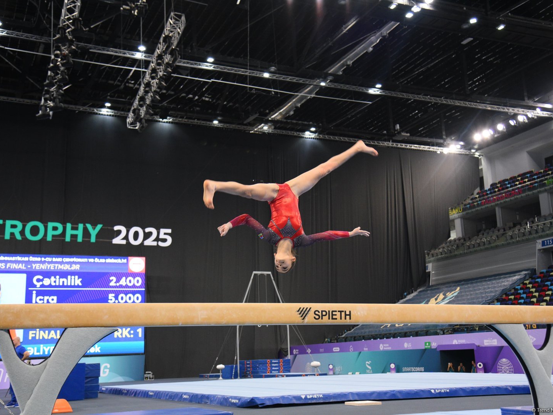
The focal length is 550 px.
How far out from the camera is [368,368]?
1206 centimetres

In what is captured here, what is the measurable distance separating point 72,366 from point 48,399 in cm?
17

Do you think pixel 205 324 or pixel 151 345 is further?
pixel 151 345

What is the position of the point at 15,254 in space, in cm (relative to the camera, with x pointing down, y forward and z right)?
(112, 1307, -627)

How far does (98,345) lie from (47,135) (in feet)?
19.0

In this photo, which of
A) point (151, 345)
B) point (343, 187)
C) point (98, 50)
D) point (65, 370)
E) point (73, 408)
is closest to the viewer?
point (65, 370)

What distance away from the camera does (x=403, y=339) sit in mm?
13253

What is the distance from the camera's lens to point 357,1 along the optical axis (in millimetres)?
10122

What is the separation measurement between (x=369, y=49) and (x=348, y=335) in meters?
8.16

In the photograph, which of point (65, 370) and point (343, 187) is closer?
point (65, 370)

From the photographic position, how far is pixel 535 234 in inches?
606

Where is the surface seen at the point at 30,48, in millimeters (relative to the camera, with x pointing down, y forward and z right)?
(-3760, 12850, -5819)

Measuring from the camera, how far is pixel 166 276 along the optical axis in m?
15.0

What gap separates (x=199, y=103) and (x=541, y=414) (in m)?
13.9

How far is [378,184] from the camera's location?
17.9 metres

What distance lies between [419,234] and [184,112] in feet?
28.1

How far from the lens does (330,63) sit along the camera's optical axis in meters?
14.0

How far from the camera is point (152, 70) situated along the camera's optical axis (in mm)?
11478

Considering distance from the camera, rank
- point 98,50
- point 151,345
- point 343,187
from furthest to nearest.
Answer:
point 343,187
point 151,345
point 98,50

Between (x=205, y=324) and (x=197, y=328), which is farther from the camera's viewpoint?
(x=197, y=328)

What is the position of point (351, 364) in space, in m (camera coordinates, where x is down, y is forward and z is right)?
(3.63, 12.66, 1.75)

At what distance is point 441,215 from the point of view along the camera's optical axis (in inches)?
731

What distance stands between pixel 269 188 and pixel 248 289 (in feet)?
23.8
